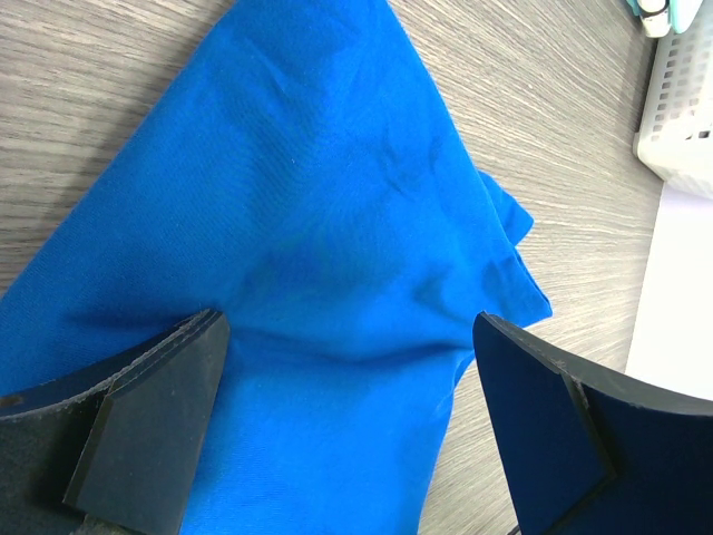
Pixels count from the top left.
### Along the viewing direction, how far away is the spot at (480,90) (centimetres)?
24.6 centimetres

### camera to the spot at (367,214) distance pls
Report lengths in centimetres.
17.4 centimetres

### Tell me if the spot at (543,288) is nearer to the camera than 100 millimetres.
No

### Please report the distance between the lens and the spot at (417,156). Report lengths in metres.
0.186 metres

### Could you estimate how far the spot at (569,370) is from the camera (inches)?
3.6 inches

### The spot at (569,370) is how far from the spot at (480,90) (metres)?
0.199 metres

